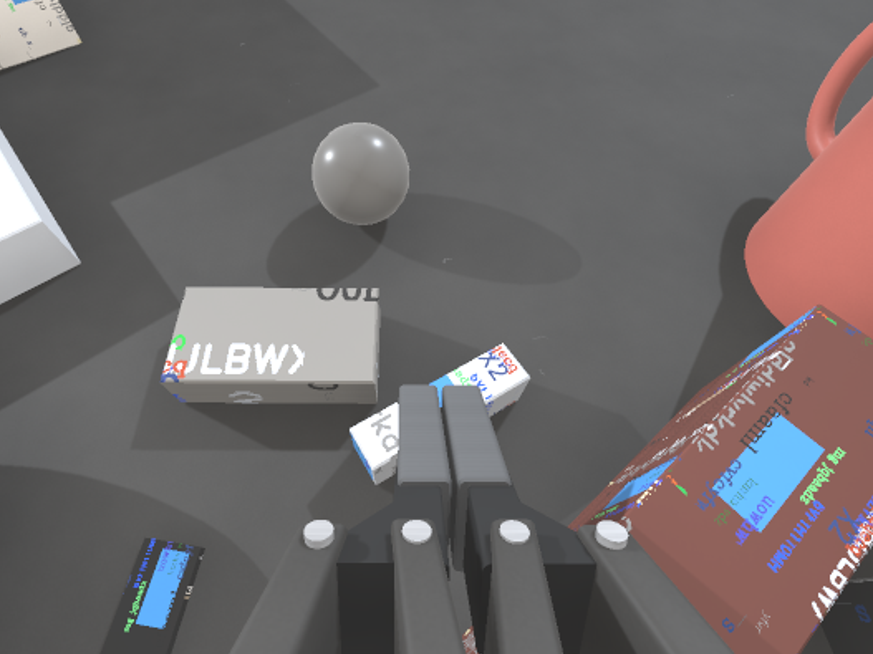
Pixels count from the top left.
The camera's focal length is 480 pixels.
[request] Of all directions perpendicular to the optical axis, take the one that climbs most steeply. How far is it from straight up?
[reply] 59 degrees
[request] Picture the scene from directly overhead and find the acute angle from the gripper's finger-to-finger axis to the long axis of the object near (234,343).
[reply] 0 degrees
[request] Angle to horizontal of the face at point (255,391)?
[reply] 89 degrees
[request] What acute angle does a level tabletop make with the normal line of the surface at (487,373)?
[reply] 90 degrees
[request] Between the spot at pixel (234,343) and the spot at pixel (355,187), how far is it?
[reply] 7.8 centimeters
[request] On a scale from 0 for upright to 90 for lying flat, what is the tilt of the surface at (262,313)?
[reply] 90 degrees
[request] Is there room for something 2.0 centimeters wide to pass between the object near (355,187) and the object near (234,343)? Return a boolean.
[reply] true
